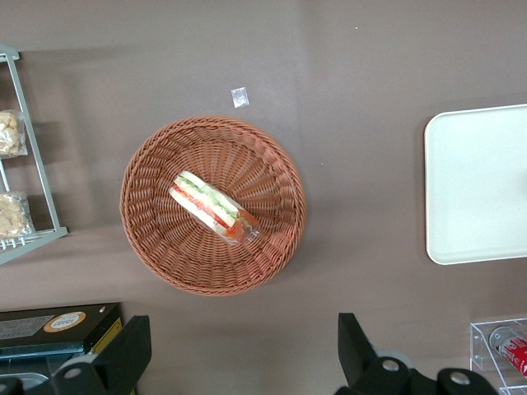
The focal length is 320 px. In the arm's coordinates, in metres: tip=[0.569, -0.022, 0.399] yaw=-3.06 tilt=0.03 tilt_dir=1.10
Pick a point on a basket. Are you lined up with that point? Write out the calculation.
Basket: at (149, 239)
Where the gripper would land: (261, 189)
Error right in the picture ≈ -0.191 m
Error up in the picture ≈ -0.082 m
Picture right, in the arm's axes = (cos(yaw), sin(yaw)) = (cos(-3.06), sin(-3.06)) = (-0.997, -0.082)
Picture up, in the arm's axes = (-sin(yaw), cos(yaw)) = (0.082, -0.997)
Move = error right × picture right + error up × picture up = -0.191 × (-0.997, -0.082) + (-0.082) × (0.082, -0.997) = (0.184, 0.097) m
Target = tip + move = (0.569, -0.022) + (0.184, 0.097) = (0.753, 0.075) m
Length of the move = √(0.184² + 0.097²) = 0.208 m
Lined up (within 0.02 m)? 0.208 ≥ 0.02, so no
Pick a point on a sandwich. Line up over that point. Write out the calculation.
Sandwich: at (212, 208)
Where the gripper would land: (261, 189)
Error right in the picture ≈ -0.067 m
Error up in the picture ≈ -0.014 m
Picture right, in the arm's axes = (cos(yaw), sin(yaw)) = (cos(-3.06), sin(-3.06)) = (-0.997, -0.082)
Picture up, in the arm's axes = (-sin(yaw), cos(yaw)) = (0.082, -0.997)
Move = error right × picture right + error up × picture up = -0.067 × (-0.997, -0.082) + (-0.014) × (0.082, -0.997) = (0.066, 0.019) m
Target = tip + move = (0.569, -0.022) + (0.066, 0.019) = (0.635, -0.003) m
Length of the move = √(0.066² + 0.019²) = 0.069 m
Lined up to begin with (within 0.02 m)? 0.069 ≥ 0.02, so no
